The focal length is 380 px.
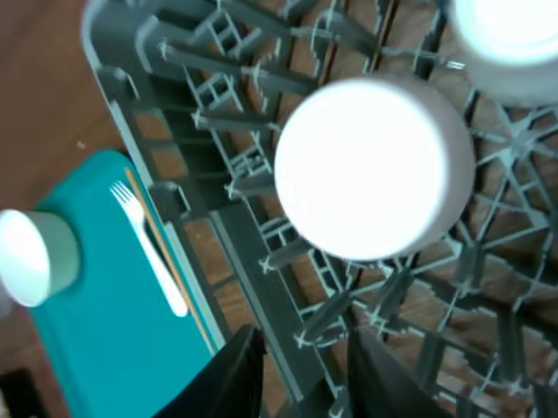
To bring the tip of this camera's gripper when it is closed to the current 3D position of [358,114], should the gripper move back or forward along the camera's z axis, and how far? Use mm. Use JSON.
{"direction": "forward", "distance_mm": 97}

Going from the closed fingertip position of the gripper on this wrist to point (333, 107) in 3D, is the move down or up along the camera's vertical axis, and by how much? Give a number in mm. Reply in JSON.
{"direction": "up", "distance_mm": 89}

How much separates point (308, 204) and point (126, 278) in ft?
1.06

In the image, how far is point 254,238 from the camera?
0.32m

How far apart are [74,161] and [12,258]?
144 millimetres

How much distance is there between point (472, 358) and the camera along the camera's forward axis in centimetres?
25.9

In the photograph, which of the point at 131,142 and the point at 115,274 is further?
the point at 115,274

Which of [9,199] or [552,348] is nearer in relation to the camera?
[552,348]

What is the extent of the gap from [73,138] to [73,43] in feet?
0.36

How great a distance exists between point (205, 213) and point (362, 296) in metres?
0.14

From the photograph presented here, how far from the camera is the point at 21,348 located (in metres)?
0.61

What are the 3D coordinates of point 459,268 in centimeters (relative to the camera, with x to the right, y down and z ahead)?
(11.0, 3.6, 22.2)

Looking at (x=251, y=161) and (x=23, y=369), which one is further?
(x=23, y=369)

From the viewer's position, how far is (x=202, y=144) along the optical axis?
33.5cm

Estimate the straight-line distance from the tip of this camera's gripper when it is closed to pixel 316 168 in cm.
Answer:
12.8

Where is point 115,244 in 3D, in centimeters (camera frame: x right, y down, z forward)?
(-19.1, 4.2, 45.6)

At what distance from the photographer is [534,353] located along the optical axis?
0.25m

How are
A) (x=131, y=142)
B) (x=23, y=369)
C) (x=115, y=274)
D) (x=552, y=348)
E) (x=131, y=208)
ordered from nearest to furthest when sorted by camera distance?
(x=552, y=348), (x=131, y=142), (x=131, y=208), (x=115, y=274), (x=23, y=369)

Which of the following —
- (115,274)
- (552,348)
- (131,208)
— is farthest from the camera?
(115,274)

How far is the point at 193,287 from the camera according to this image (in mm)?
262

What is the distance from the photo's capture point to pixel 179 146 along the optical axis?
31.1 cm

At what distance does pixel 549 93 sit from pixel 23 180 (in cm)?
60.7

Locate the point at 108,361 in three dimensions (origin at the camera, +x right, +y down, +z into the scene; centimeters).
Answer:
(-21.8, 19.7, 49.8)

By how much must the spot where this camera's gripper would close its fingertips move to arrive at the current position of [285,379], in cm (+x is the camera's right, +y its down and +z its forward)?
(-0.1, 9.3, 18.7)

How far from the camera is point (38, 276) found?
476mm

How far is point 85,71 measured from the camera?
0.45 metres

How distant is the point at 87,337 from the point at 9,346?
0.22 metres
